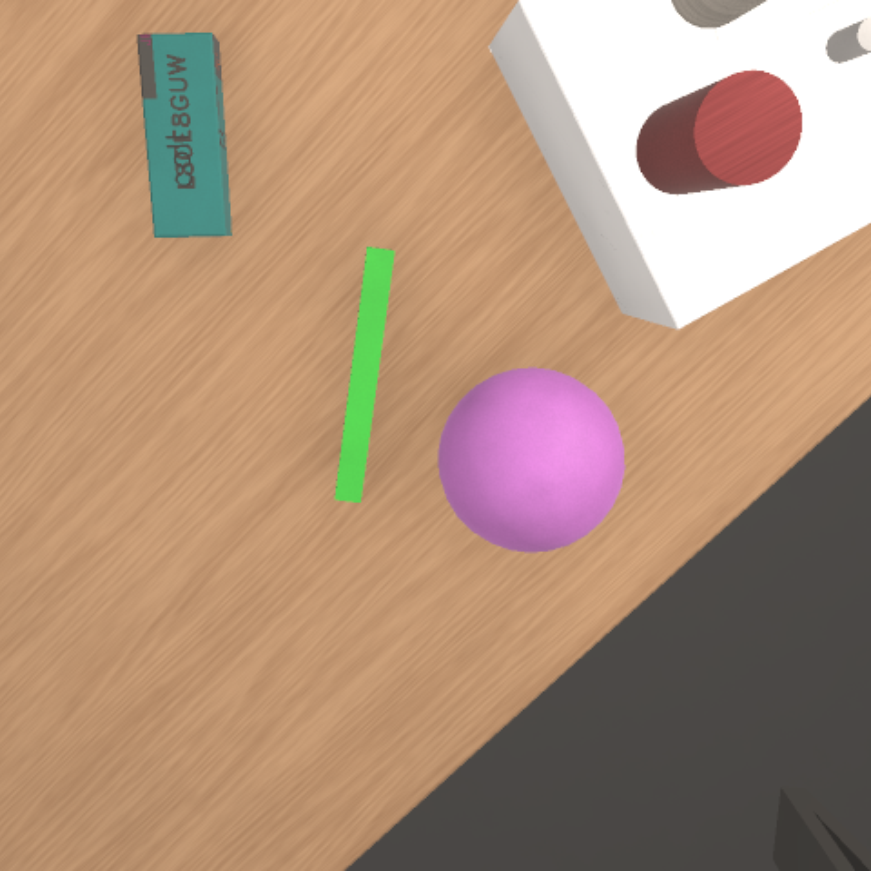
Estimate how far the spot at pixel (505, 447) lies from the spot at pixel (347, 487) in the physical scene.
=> 0.073 metres
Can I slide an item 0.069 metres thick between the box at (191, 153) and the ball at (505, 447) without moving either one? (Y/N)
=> Y
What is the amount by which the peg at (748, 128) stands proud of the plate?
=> 0.048 metres
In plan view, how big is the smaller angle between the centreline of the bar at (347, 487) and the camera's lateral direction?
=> 81°
